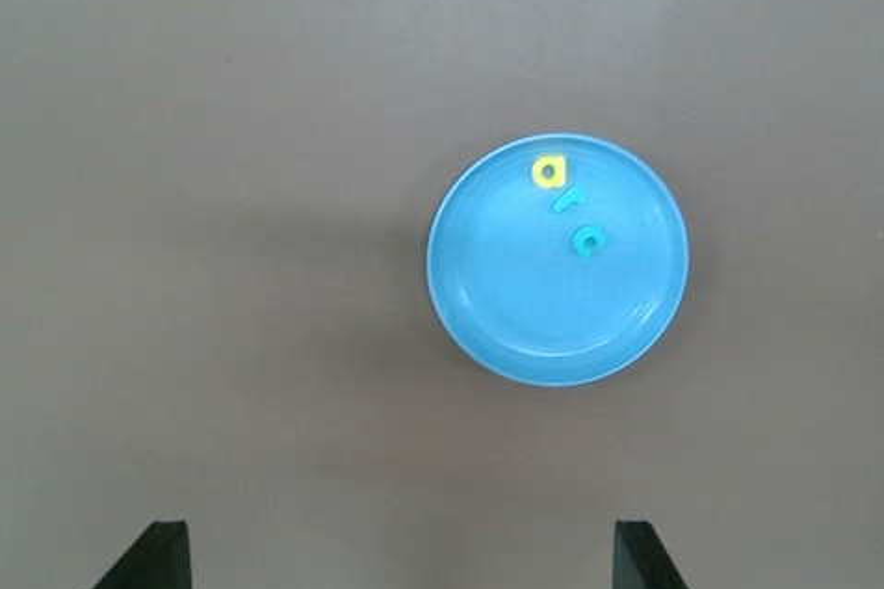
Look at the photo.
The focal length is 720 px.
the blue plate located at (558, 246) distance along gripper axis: 15.9 in
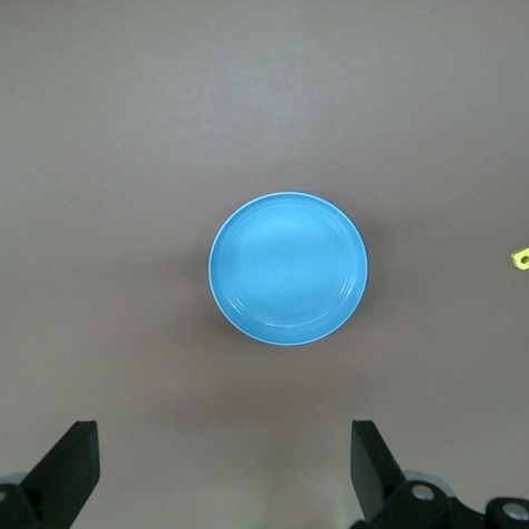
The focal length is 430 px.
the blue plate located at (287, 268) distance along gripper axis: 15.5 in
